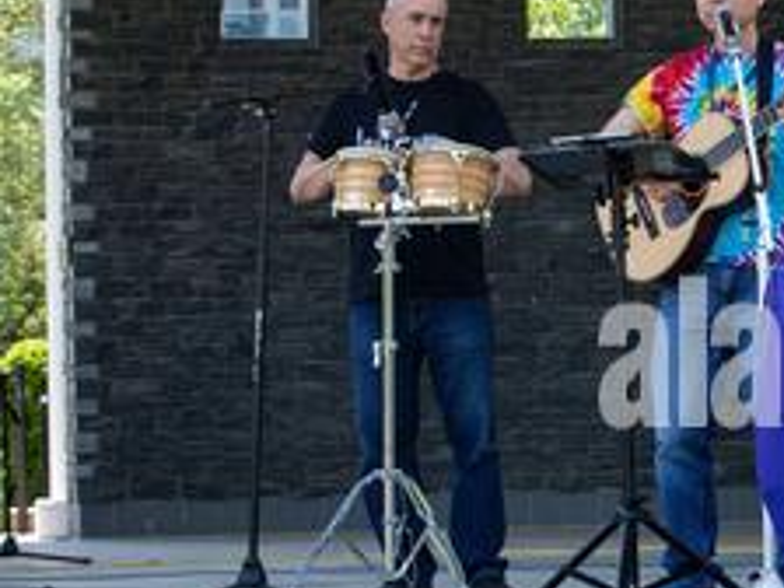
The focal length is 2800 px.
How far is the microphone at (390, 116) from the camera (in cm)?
894.9
